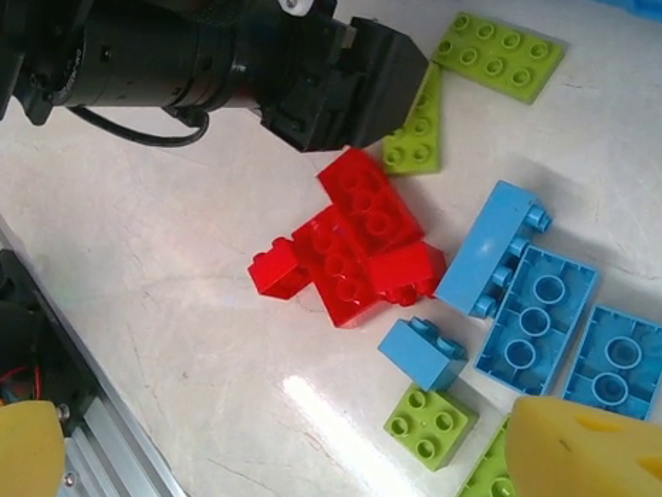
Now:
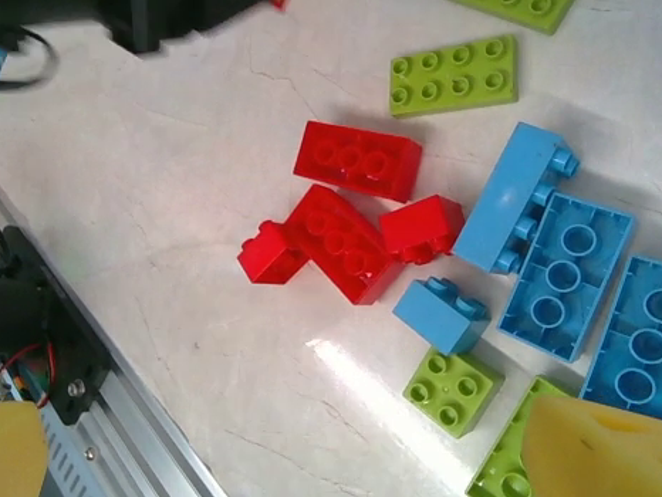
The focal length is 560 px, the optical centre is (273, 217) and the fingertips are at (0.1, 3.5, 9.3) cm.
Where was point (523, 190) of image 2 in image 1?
[501, 242]
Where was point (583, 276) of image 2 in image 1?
[552, 322]
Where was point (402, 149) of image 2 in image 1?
[396, 196]
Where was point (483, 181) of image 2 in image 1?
[465, 231]
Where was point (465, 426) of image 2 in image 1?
[441, 460]
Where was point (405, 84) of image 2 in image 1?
[398, 146]
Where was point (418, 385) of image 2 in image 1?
[398, 419]
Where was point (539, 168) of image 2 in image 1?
[515, 222]
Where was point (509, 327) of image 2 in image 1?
[484, 366]
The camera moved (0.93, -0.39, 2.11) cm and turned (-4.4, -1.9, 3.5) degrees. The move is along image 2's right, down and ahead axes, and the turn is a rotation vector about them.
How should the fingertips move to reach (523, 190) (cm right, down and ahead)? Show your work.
In image 1: (501, 242)
Lens distortion: small
Corrected for the turn = (501, 242) rotated by (4.4, 1.9, -3.5) degrees = (523, 184)
Parallax in y = 184 - 190 = -6 px, too small to triangulate
Depth ≈ 23.2 cm
Right of the camera = (x - centre x) × depth / focal length = (523 - 273) × 23.2 / 560 = 10.4 cm
Down from the camera = (y - centre y) × depth / focal length = (190 - 217) × 23.2 / 560 = -1.1 cm
Offset = (right, down, depth) - fingertips = (10.4, -1.1, 23.2) - (0.1, 3.5, 9.3) = (10.3, -4.6, 13.9) cm
Between the fingers? no
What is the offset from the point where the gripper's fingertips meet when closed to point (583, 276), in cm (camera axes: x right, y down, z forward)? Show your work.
In image 1: (552, 322)
Lens distortion: small
Corrected for the turn = (552, 322) rotated by (4.4, 1.9, -3.5) degrees = (577, 262)
Parallax in y = 262 - 276 = -14 px
Pixels from centre = 262 - 217 = 45 px
Depth = (focal length × move down - pixels from centre × move ahead) / parallax = (560 × (-0.39) - 45 × 2.11) / (-14) = (-218.4 - 94.95) / (-14) = -313.35 / (-14) = 22.4 cm
Right of the camera = (x - centre x) × depth / focal length = (583 - 273) × 22.4 / 560 = 12.4 cm
Down from the camera = (y - centre y) × depth / focal length = (276 - 217) × 22.4 / 560 = 2.4 cm
Offset = (right, down, depth) - fingertips = (12.4, 2.4, 22.4) - (0.1, 3.5, 9.3) = (12.3, -1.1, 13.1) cm
Between the fingers? no
